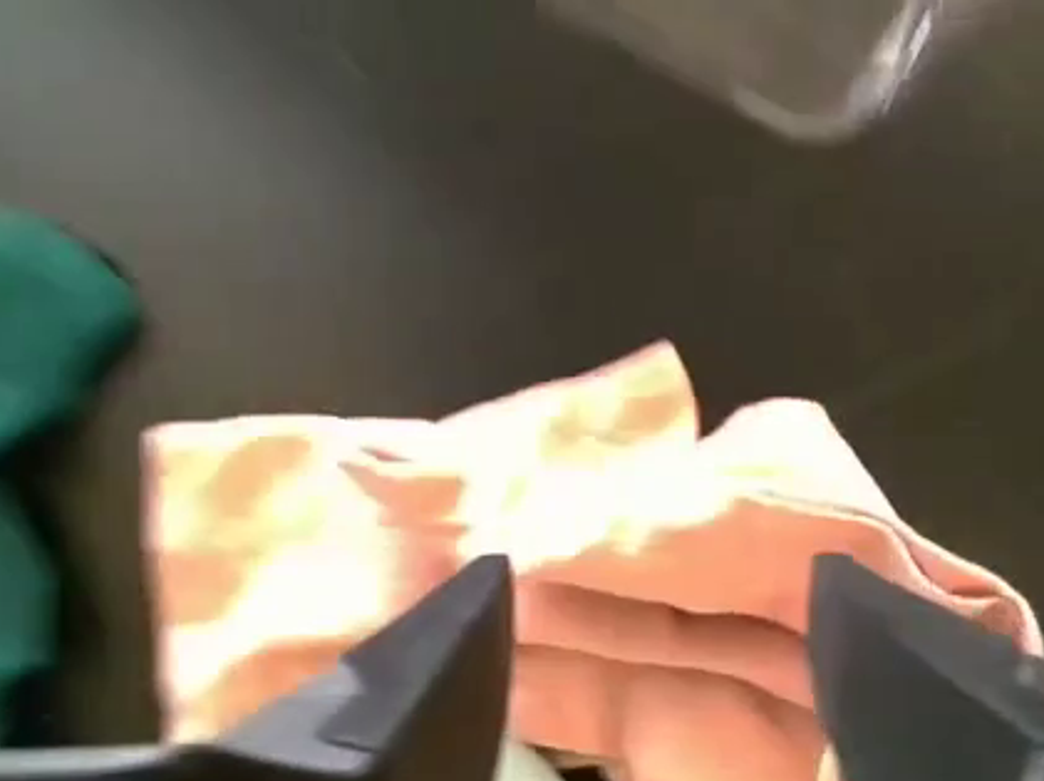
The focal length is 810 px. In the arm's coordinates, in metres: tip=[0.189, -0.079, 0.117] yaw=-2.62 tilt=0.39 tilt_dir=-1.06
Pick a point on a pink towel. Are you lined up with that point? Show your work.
Pink towel: pixel (524, 536)
Where the gripper would land: (639, 548)
Gap right in the image: about -0.025 m
Gap up in the image: about 0.001 m
Image right, in the arm's axes = (cos(yaw), sin(yaw)) = (cos(-2.62), sin(-2.62)) = (-0.867, -0.498)
Image up, in the arm's axes = (-sin(yaw), cos(yaw)) = (0.498, -0.867)
Move = gap right * image right + gap up * image up = -0.025 * (-0.867, -0.498) + 0.001 * (0.498, -0.867) = (0.022, 0.012) m
New position = tip + move = (0.189, -0.079) + (0.022, 0.012) = (0.211, -0.067) m
Length of the move = sqrt(0.022^2 + 0.012^2) = 0.025 m
Lined up (within 0.02 m)? 0.025 >= 0.02, so no
